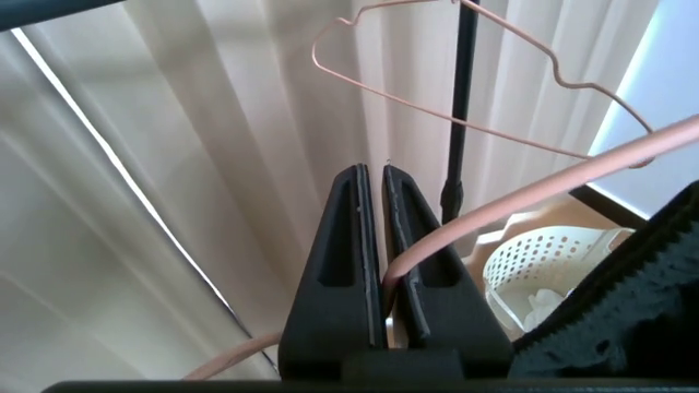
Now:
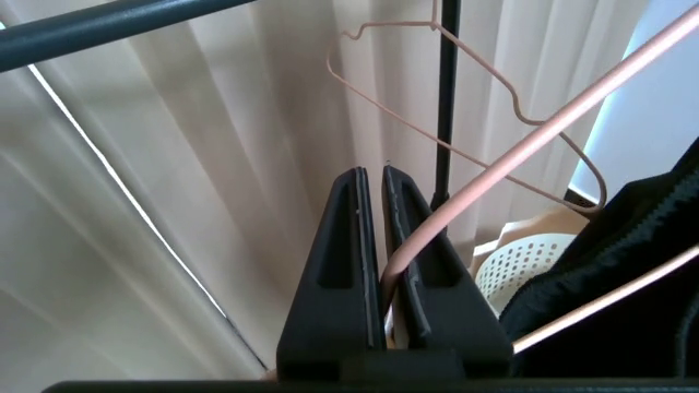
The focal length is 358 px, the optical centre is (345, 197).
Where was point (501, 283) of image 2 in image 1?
[509, 275]
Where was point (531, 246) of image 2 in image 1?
[540, 238]
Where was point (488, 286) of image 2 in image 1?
[496, 278]
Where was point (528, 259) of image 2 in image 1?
[536, 251]
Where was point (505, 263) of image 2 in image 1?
[513, 255]
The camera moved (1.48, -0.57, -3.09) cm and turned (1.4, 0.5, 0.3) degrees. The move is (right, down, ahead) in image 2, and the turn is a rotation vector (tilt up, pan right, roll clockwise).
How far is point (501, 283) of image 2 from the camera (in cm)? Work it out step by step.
Same point in image 1: (509, 275)
Lens distortion: small
Without the rotation = (509, 275) rotated by (-1.4, -0.5, -0.3) degrees = (507, 283)
Disparity in x = 507 − 501 = 6 px, too small to triangulate
Depth by eye ≈ 118.8 cm
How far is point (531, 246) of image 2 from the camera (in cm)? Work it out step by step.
Same point in image 1: (540, 238)
Lens distortion: small
Without the rotation = (540, 238) rotated by (-1.4, -0.5, -0.3) degrees = (537, 246)
Disparity in x = 537 − 531 = 6 px, too small to triangulate
Depth by eye ≈ 109.3 cm
